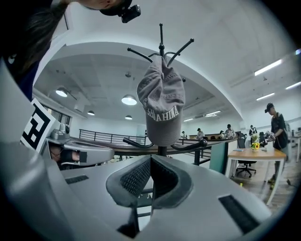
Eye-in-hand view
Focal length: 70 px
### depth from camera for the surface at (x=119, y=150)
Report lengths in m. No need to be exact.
0.46 metres.

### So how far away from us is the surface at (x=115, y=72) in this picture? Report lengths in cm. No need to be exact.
239 centimetres.

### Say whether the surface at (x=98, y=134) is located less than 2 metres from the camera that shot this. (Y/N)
N.

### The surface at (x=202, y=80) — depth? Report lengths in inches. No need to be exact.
44 inches.

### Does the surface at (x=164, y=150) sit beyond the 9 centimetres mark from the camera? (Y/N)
Y.

